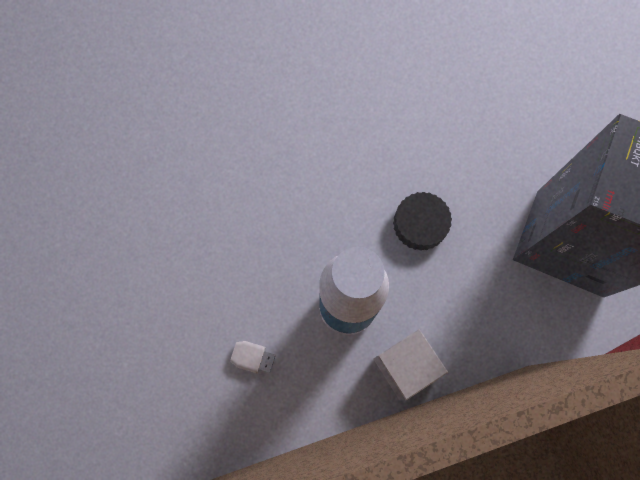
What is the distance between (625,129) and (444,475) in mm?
265

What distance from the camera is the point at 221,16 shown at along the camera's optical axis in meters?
0.52

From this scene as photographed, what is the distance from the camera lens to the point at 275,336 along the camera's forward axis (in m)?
0.44

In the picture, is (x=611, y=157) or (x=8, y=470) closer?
(x=611, y=157)

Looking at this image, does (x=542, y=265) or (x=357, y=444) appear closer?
(x=357, y=444)

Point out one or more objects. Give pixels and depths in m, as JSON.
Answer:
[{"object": "cube", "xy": [410, 365], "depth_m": 0.403}, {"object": "bottle", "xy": [353, 290], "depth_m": 0.321}]

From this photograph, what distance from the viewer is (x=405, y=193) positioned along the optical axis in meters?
0.48

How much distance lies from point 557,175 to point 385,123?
0.15 metres

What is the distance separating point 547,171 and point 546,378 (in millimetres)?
234

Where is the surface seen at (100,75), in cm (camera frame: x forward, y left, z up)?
(50.5, 19.5, 14.6)

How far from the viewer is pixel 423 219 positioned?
1.487ft

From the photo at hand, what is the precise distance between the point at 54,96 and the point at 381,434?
401mm

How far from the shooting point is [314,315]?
0.45 metres

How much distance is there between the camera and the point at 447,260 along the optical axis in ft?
1.51

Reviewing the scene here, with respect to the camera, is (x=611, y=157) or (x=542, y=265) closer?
(x=611, y=157)

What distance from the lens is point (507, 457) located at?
0.42 m

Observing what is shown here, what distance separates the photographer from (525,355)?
0.44 metres

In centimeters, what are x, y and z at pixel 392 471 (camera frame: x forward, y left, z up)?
(21.2, -2.7, -8.6)
